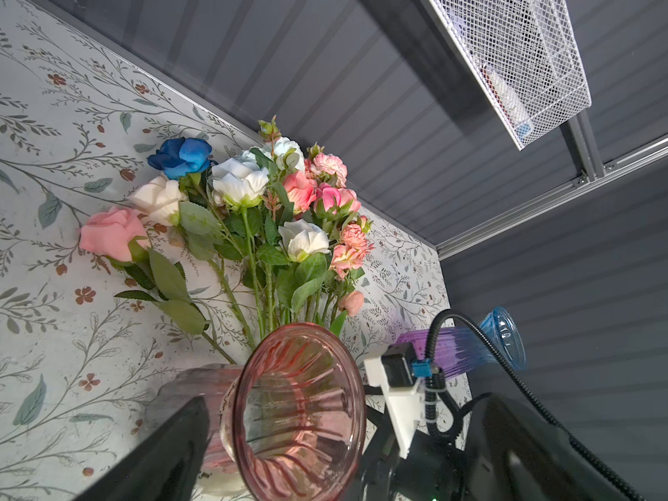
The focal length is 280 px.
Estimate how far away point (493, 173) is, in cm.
71.9
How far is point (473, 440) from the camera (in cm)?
23.3
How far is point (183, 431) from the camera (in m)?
0.080
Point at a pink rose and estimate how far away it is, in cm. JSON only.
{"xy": [110, 228], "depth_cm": 27.9}
